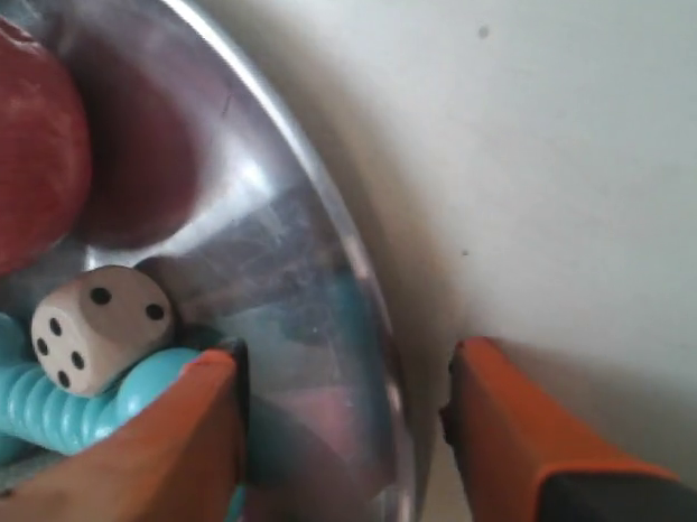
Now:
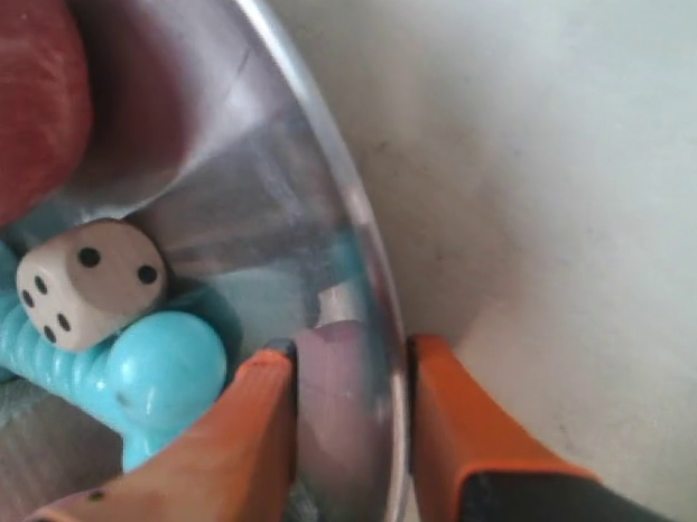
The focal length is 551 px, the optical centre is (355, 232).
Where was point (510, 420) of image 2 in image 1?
on the gripper
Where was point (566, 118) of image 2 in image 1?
out of view
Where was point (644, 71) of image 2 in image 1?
out of view
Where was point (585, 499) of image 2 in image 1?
on the gripper
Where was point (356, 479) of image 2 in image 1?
out of view
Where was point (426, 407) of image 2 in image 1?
on the gripper
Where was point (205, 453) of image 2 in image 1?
on the gripper
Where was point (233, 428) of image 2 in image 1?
on the gripper
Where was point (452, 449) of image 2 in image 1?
on the gripper
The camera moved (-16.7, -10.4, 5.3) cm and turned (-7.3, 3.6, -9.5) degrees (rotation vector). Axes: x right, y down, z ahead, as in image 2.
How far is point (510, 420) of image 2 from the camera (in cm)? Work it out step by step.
Same point in image 1: it moves with the camera, so can't triangulate
Depth ≈ 8.4 cm
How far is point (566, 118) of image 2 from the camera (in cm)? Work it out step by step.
Same point in image 1: out of view, so can't triangulate
Depth ≈ 11.1 cm
